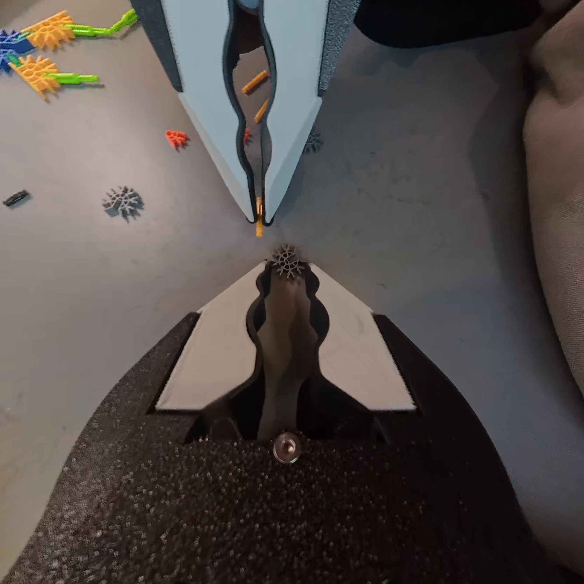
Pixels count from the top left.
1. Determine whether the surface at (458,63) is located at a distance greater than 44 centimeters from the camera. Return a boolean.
false
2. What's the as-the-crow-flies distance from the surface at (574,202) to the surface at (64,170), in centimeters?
30.9 centimeters
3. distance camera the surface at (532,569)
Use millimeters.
40 millimeters
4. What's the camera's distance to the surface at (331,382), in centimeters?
7.0 centimeters
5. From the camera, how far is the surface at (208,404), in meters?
0.064 meters
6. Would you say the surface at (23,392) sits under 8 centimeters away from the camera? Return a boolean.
false
